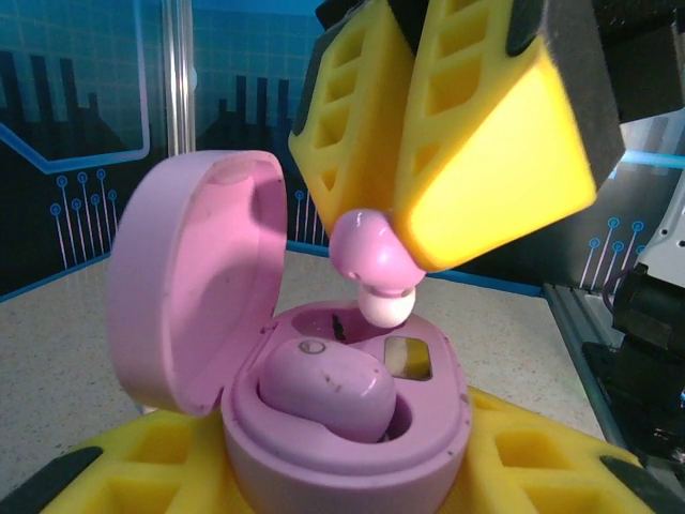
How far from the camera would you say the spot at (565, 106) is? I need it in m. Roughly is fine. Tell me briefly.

The spot at (565, 106) has a depth from the camera of 0.07 m.

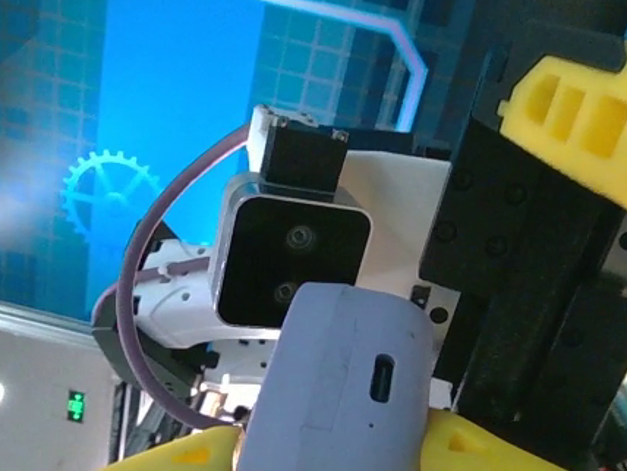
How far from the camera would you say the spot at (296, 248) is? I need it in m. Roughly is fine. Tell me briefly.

The spot at (296, 248) has a depth from the camera of 0.16 m.

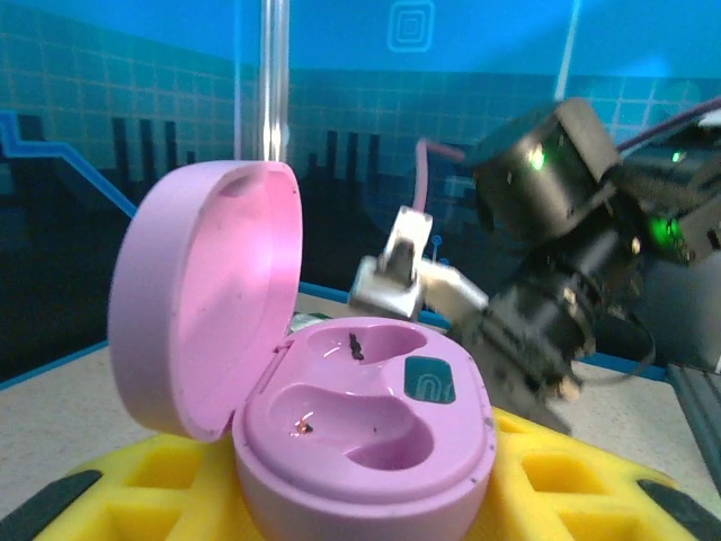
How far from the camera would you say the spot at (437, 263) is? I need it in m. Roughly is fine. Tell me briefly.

The spot at (437, 263) has a depth from the camera of 0.79 m.

